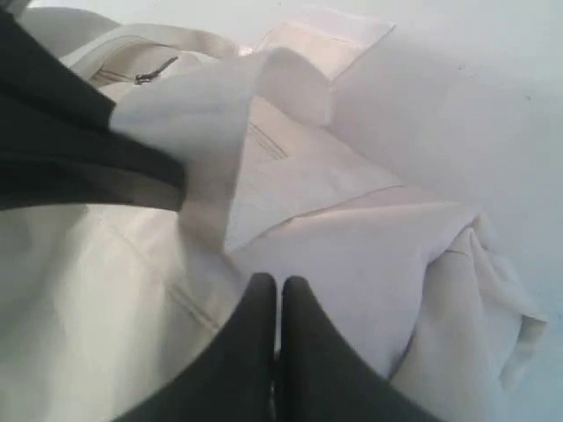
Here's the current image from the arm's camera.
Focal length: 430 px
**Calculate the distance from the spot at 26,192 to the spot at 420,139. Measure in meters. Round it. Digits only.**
0.27

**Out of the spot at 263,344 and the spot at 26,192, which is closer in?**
spot at 263,344

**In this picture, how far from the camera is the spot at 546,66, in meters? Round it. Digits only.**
0.29

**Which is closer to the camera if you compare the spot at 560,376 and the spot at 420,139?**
spot at 560,376

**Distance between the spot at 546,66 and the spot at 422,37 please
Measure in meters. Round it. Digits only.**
0.09

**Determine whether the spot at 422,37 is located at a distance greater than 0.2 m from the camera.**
Yep.

